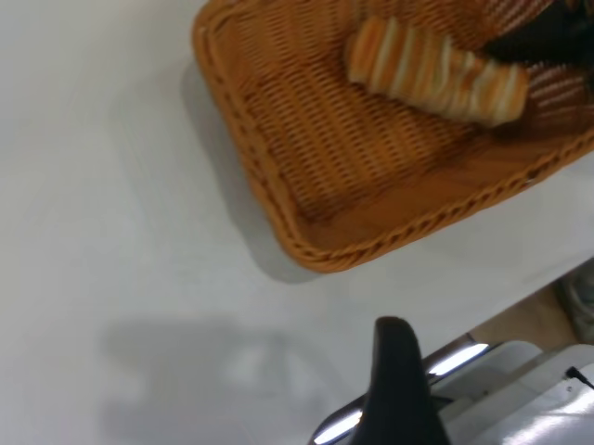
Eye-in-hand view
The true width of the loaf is 58 millimeters.
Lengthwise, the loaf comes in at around 148 millimeters.
